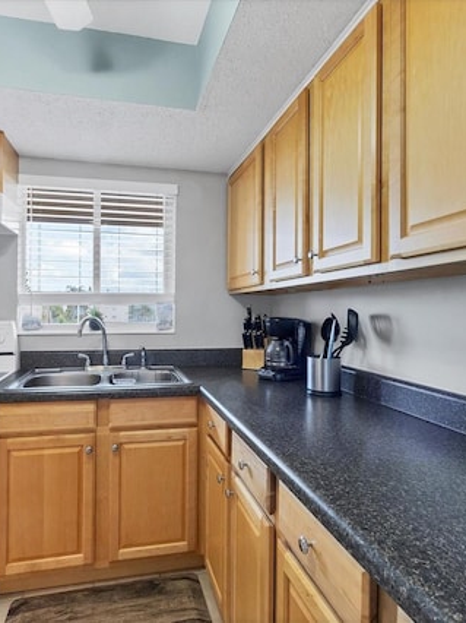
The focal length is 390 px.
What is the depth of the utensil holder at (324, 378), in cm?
164.1
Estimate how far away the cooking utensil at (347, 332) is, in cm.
168.4
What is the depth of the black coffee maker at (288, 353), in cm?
205.7
